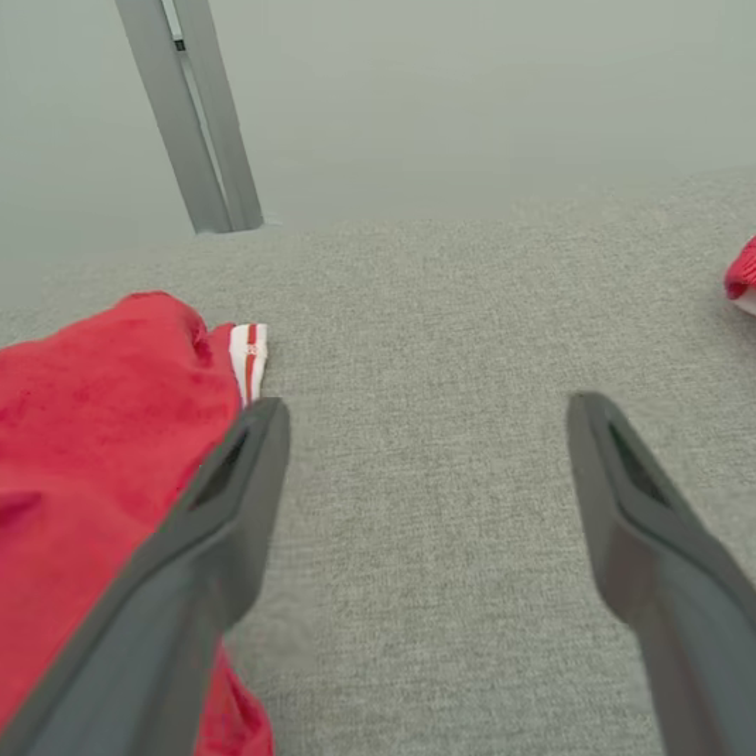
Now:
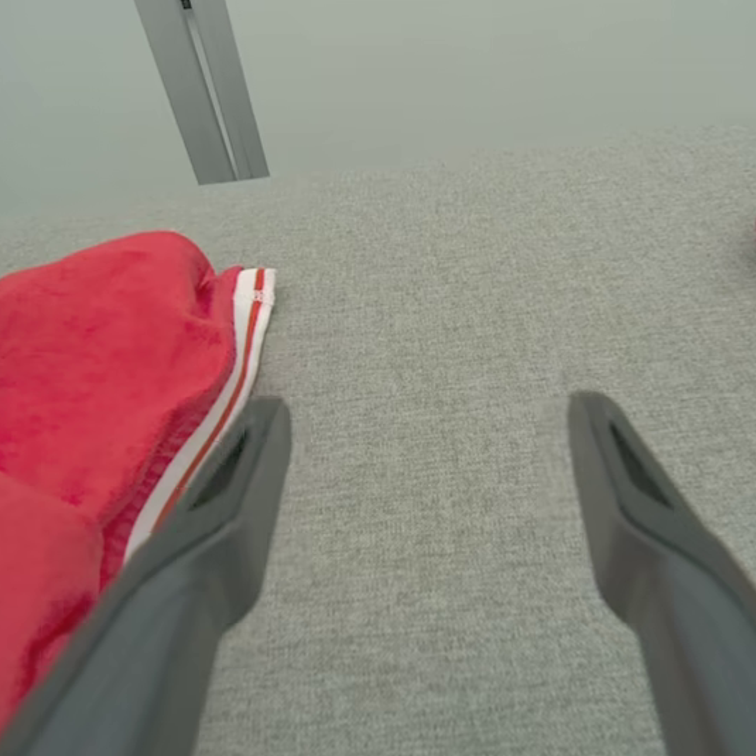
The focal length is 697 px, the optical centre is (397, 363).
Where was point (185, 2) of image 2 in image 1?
[179, 44]
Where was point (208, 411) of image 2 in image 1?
hidden
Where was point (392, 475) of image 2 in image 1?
[379, 529]
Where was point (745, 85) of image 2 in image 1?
[722, 134]
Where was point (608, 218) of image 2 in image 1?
[586, 275]
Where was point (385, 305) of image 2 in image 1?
[373, 361]
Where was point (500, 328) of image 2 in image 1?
[483, 384]
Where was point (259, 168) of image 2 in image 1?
[253, 214]
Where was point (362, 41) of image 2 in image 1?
[353, 94]
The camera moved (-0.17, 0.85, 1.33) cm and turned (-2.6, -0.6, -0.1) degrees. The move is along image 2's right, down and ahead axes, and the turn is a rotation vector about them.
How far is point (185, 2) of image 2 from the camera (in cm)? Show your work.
Same point in image 1: (179, 44)
Lens distortion: small
With the camera's turn undone = (179, 44) rotated by (2.6, 0.6, 0.1) degrees = (183, 6)
Parallax in y = 6 - 2 = 4 px, too small to triangulate
Estimated depth: about 61.2 cm
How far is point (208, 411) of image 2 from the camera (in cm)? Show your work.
Same point in image 1: hidden, so can't triangulate
Estimated depth: about 20.5 cm
